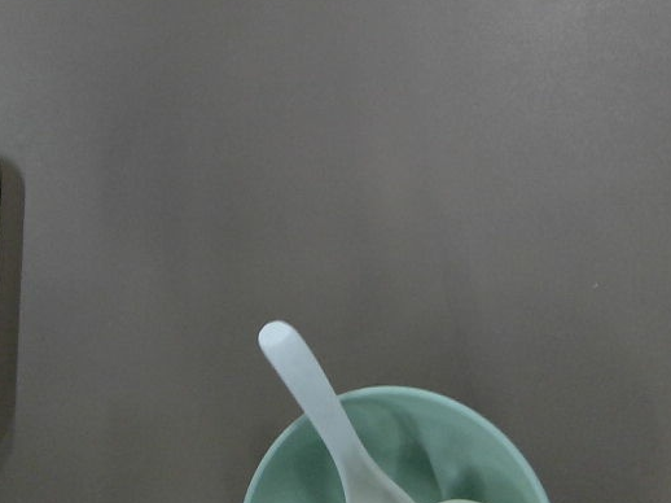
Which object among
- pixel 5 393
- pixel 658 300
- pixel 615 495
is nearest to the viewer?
pixel 615 495

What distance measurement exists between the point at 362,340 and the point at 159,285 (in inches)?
4.97

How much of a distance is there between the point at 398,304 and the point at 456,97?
12.7 cm

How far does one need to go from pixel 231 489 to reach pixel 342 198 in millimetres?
171

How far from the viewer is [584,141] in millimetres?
331

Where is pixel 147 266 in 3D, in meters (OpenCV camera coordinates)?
(-0.114, 0.009, 0.361)

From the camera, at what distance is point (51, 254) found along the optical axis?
0.376 m

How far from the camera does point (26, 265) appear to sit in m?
0.378

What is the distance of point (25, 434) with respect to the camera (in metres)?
0.346

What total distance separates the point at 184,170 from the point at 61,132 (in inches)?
3.86

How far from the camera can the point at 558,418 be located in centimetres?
29.4

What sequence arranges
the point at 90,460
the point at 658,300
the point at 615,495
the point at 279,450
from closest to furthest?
the point at 279,450
the point at 615,495
the point at 658,300
the point at 90,460

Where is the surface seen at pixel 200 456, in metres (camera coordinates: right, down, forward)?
(-0.073, 0.112, 0.323)

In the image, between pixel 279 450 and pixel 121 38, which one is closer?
pixel 279 450

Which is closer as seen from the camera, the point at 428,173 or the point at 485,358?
the point at 485,358

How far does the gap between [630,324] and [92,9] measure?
0.403 metres

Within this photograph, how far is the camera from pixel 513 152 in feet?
1.105

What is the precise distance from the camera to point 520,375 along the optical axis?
30.3 centimetres

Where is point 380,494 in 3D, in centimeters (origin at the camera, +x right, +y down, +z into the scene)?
(2.1, 11.3, 27.8)

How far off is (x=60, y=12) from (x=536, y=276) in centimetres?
37.6

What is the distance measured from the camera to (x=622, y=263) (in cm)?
30.9

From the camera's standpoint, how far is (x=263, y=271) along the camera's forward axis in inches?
13.62

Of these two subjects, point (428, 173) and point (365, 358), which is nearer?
point (365, 358)
